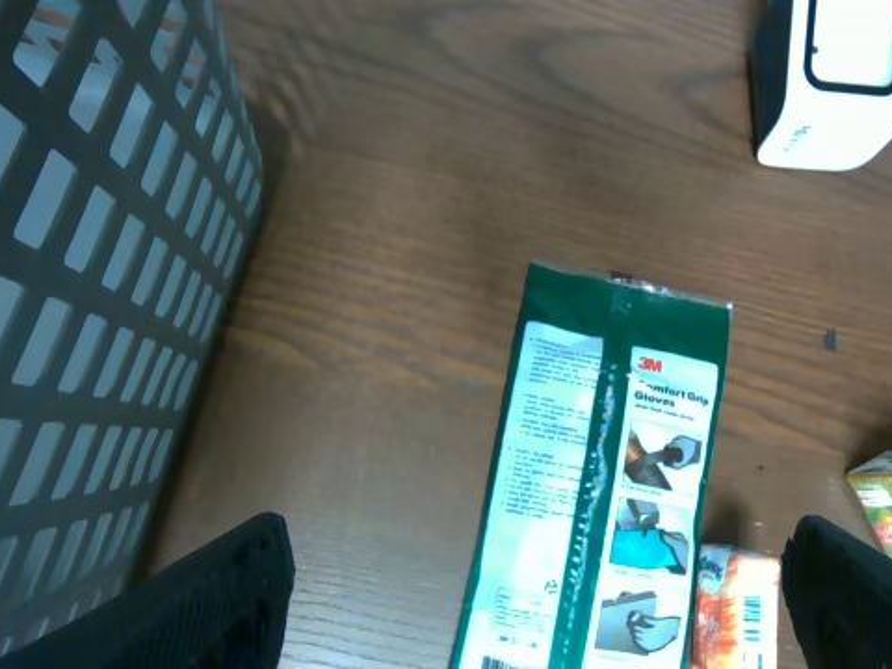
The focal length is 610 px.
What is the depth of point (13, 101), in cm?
14.2
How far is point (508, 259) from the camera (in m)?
0.40
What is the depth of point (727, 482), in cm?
39.0
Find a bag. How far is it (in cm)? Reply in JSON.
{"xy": [577, 597], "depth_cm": 34.5}
